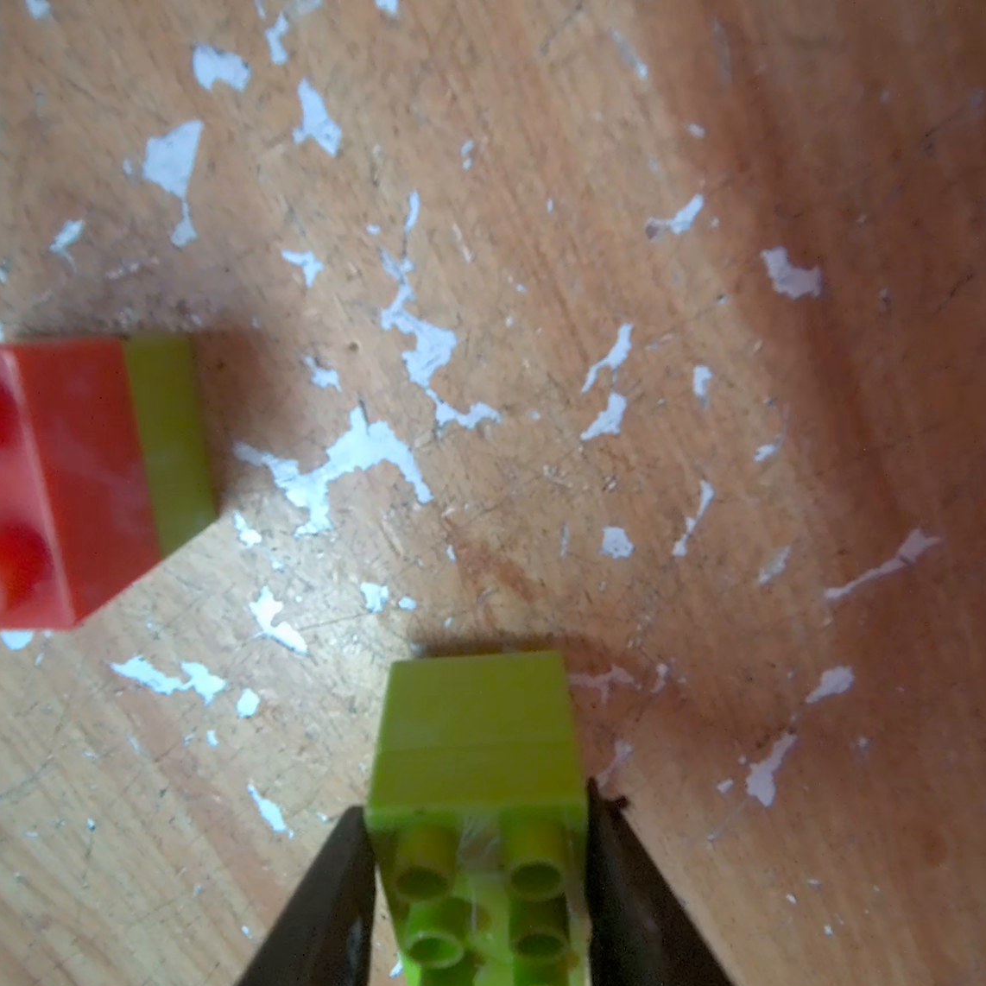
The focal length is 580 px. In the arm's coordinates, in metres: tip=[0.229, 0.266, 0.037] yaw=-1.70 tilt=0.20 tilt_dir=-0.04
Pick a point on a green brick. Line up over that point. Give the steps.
Green brick: pixel (477, 735)
Spot straight below the gripper: (484, 838)
Gap right in the picture ≈ -0.001 m
Gap up in the picture ≈ 0.018 m
Picture right, in the arm's axes = (cos(yaw), sin(yaw)) = (cos(-1.70), sin(-1.70)) = (-0.129, -0.992)
Picture up, in the arm's axes = (-sin(yaw), cos(yaw)) = (0.992, -0.129)
Move = gap right * picture right + gap up * picture up = -0.001 * (-0.129, -0.992) + 0.018 * (0.992, -0.129) = (0.018, -0.001) m
Goal = tip + move = (0.229, 0.266) + (0.018, -0.001) = (0.247, 0.265) m
Length of the move = sqrt(0.018^2 + (-0.001)^2) = 0.018 m
Lined up to begin with (within 0.02 m)? 0.018 < 0.02, so yes
